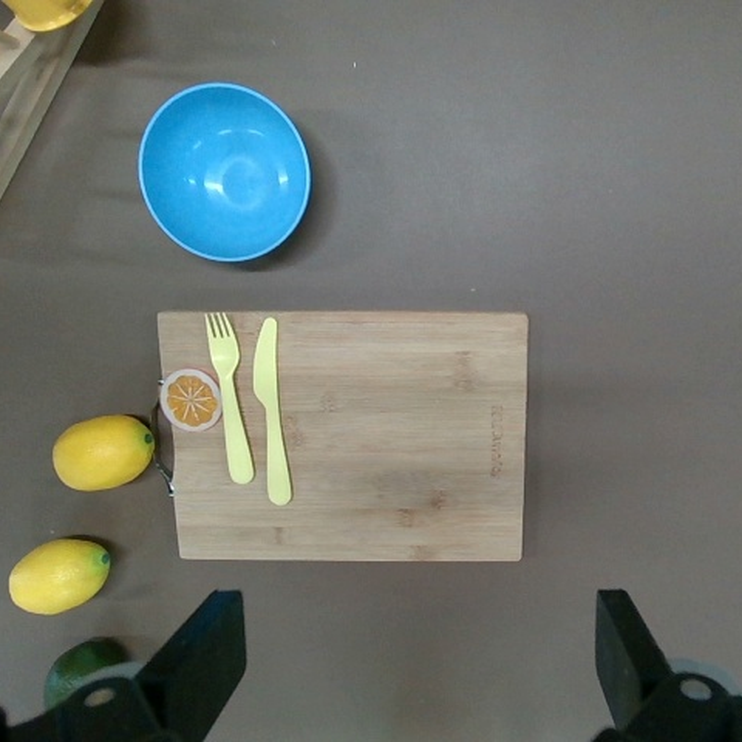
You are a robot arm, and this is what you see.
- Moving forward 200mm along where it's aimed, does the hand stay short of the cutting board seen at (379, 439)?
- Yes.
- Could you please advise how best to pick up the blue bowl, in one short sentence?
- Grip it gently by the rim, with one finger inside and one outside, and keep it level.
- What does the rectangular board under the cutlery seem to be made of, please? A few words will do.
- Light wood, possibly bamboo
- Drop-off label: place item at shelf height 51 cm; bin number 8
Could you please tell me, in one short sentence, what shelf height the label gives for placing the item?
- The label gives a shelf height of 51 cm.
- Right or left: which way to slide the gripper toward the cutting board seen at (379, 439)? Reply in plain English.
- I'm going with left.
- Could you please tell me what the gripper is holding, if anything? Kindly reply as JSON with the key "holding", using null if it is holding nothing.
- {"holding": null}
